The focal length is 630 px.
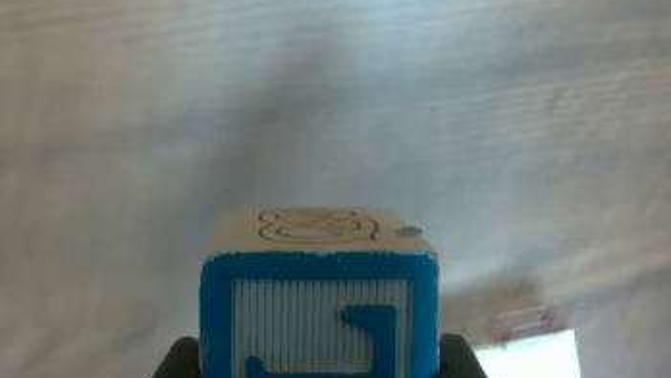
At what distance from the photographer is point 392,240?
82mm

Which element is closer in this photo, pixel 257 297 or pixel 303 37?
pixel 257 297

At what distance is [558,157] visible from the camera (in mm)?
283

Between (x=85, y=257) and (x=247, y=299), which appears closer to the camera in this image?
(x=247, y=299)

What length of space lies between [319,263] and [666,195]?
261mm

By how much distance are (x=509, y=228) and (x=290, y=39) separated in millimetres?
130

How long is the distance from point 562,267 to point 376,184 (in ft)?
0.309

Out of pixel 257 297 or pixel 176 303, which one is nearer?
pixel 257 297

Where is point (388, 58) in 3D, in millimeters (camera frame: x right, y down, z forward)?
(23, -57, 271)

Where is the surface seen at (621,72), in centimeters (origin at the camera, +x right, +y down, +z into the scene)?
(12.5, -5.1, 27.6)

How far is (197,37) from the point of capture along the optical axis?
26.6 centimetres

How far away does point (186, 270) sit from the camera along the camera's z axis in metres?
0.289

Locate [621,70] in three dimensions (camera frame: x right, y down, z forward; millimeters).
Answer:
(125, -52, 275)

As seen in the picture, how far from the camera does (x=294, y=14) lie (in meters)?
0.265

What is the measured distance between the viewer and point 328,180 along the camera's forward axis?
282mm

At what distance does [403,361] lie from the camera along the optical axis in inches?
3.07

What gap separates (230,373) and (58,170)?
232 mm

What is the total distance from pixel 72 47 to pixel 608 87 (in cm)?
23.5

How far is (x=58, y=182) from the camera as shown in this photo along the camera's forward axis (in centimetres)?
27.8

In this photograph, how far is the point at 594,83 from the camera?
27.6 centimetres

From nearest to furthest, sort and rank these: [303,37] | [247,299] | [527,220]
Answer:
1. [247,299]
2. [303,37]
3. [527,220]

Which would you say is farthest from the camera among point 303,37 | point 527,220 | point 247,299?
point 527,220
